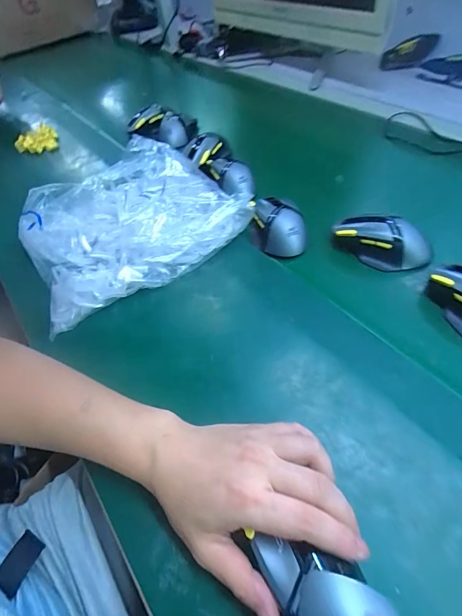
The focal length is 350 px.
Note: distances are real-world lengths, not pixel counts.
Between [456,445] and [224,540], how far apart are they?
20.1 cm

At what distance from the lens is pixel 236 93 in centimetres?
91.8

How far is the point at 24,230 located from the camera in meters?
0.432

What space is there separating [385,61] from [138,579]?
1.026 meters

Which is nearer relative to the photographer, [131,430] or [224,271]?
[131,430]

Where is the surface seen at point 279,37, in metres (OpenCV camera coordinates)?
(0.120, -0.671, 0.861)

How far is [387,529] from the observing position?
0.258m

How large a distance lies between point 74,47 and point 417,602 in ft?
5.891

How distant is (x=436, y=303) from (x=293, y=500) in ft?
0.880

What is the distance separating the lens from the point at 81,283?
43.3 cm

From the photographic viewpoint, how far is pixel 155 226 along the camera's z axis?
1.485ft

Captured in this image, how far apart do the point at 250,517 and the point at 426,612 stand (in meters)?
0.135

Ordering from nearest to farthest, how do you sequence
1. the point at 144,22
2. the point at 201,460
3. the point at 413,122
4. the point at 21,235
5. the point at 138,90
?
the point at 201,460 < the point at 21,235 < the point at 413,122 < the point at 138,90 < the point at 144,22

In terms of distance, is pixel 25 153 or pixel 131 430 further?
pixel 25 153

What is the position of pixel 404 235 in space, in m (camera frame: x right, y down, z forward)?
(0.206, -0.086, 0.414)

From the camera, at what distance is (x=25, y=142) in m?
0.743

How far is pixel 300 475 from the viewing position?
0.243 meters

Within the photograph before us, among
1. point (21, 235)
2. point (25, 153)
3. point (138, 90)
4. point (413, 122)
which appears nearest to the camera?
point (21, 235)

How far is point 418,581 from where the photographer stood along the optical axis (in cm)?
23.9

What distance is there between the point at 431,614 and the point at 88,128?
36.27 inches

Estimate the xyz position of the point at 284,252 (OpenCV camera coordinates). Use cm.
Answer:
(7.0, -7.3, 45.3)

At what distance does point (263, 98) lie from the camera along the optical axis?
80.7cm

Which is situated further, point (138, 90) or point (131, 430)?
point (138, 90)
